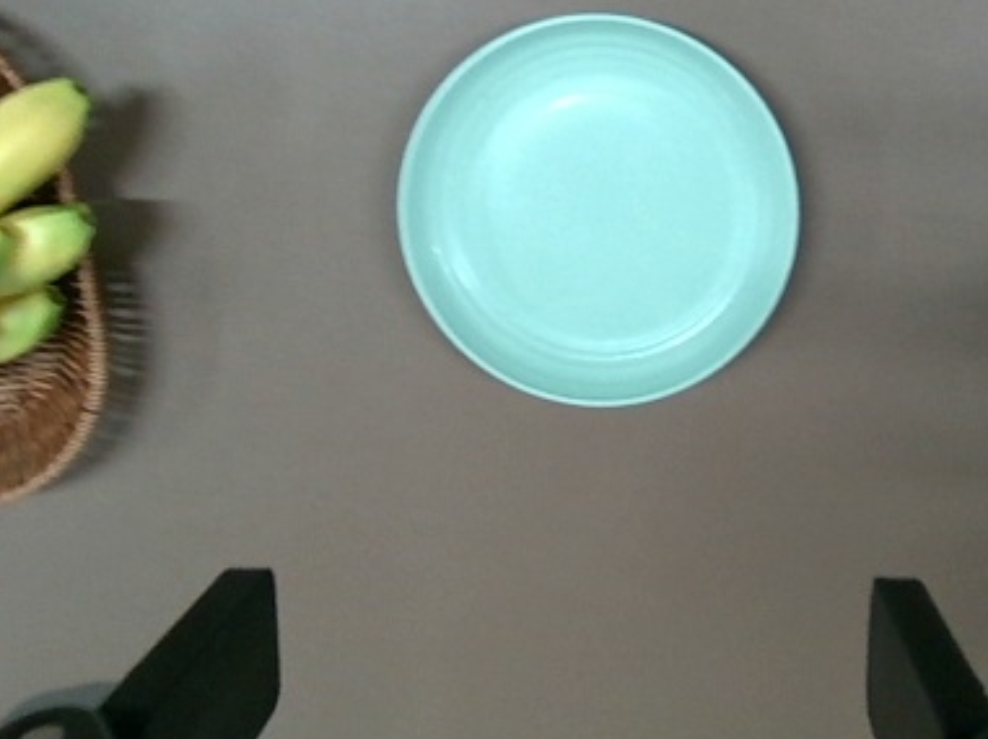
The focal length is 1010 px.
In the tool frame, the up-or-down offset from the tool line to the pale mint-green plate at <597, 180> is 2.7 inches up.
Projected onto the approach axis, the distance from the fingertips to the pale mint-green plate at <597, 180> comes to 14.2 inches.
